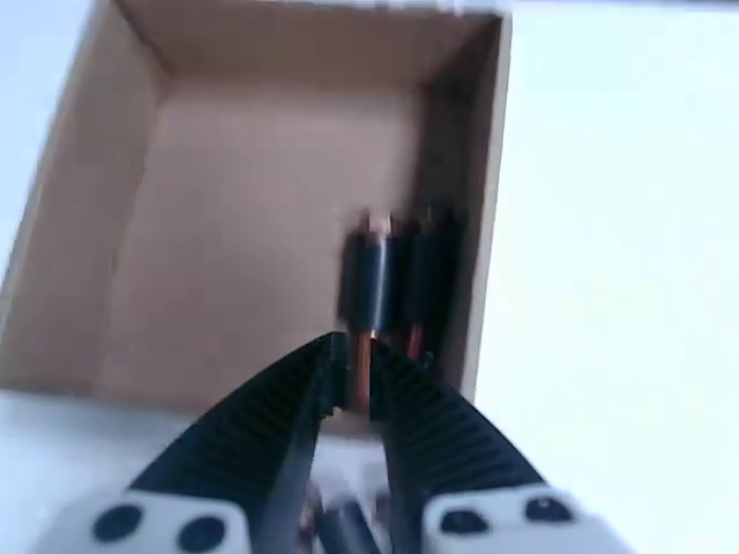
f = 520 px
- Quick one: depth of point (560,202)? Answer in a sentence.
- Looking through the camera, point (560,202) is about 21.2 centimetres away.
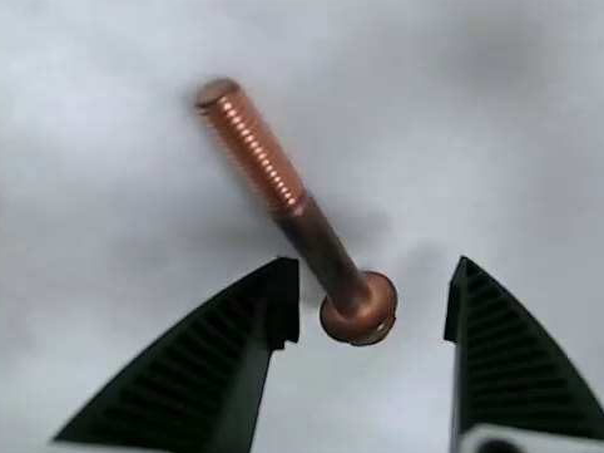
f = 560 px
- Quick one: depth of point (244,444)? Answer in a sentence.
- Looking through the camera, point (244,444) is about 10.3 centimetres away.
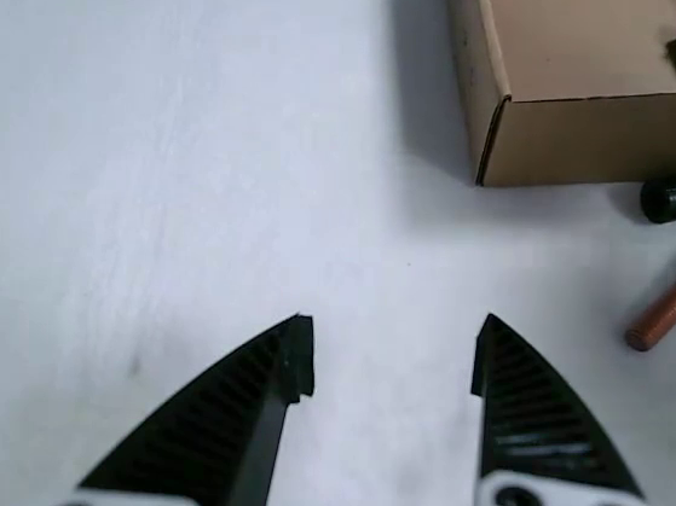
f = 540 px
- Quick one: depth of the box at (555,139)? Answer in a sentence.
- Looking through the camera, the box at (555,139) is about 19.9 centimetres away.
